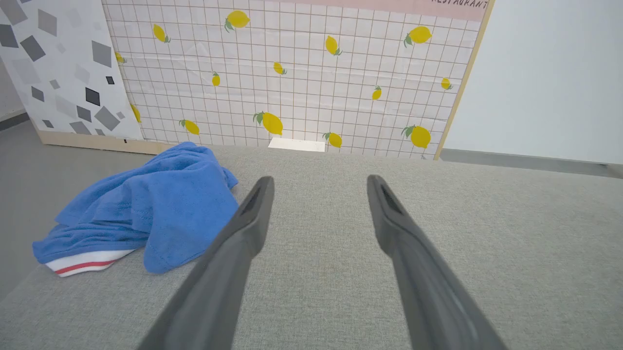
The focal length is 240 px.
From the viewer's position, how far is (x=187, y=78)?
85.1 cm

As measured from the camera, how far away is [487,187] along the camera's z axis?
37.1 cm

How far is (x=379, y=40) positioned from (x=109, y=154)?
1.19 meters

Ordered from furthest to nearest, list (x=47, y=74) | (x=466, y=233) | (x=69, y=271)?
(x=47, y=74)
(x=466, y=233)
(x=69, y=271)

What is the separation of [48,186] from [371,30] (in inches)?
49.83

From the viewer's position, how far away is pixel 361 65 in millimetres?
787

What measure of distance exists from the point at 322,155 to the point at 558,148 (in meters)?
1.29

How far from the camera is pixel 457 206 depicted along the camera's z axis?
1.067ft

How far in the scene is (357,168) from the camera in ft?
1.32

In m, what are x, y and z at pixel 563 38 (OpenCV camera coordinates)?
(0.950, -0.480, 0.837)

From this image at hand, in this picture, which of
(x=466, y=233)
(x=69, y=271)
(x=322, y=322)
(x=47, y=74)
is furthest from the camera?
(x=47, y=74)

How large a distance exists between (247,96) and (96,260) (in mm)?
731

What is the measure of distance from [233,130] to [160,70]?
322mm

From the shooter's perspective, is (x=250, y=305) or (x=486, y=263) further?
(x=486, y=263)

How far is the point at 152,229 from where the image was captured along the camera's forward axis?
8.37 inches

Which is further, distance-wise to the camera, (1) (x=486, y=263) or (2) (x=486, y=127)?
(2) (x=486, y=127)

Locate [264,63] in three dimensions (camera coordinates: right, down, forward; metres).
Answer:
(-0.152, -0.347, 0.806)

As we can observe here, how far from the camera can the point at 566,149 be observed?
1.06m

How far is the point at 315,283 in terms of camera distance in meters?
0.23

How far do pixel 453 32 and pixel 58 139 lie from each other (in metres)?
1.62

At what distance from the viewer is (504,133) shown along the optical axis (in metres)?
1.05

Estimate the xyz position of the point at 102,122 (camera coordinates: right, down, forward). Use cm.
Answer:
(-85.5, -18.4, 96.9)
